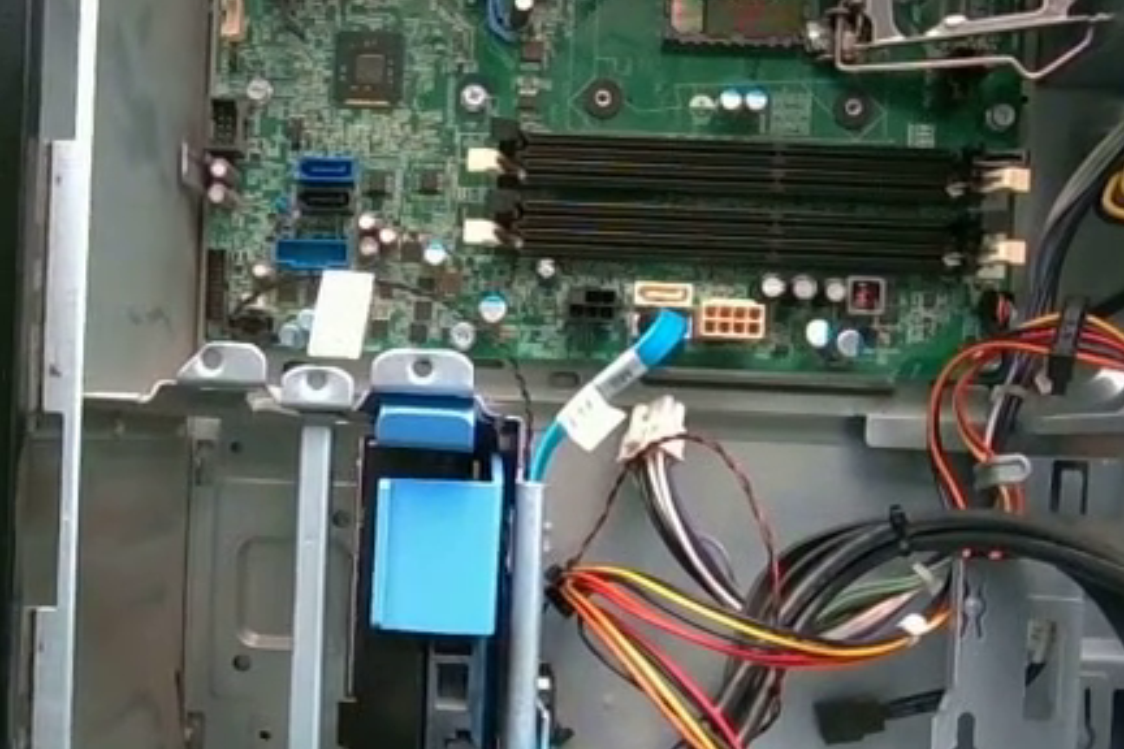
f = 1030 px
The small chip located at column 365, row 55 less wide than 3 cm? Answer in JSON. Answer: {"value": true}
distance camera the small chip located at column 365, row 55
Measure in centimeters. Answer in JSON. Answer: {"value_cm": 31.0}
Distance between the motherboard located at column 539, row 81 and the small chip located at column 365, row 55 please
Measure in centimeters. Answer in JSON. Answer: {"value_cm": 5.3}
